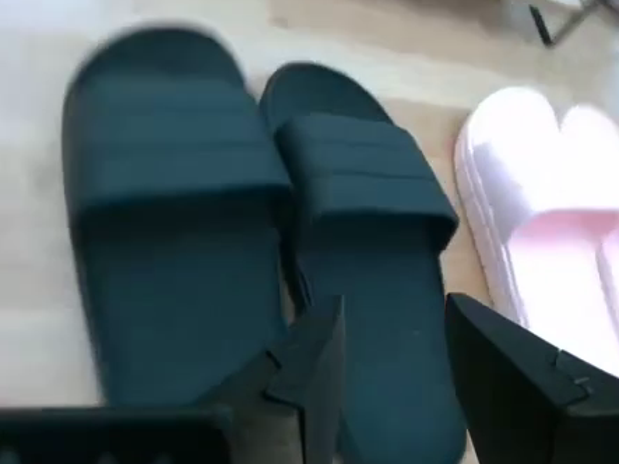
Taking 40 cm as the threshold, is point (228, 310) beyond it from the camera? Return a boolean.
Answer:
false
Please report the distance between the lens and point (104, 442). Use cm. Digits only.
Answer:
3.7
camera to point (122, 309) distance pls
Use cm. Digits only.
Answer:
19.4
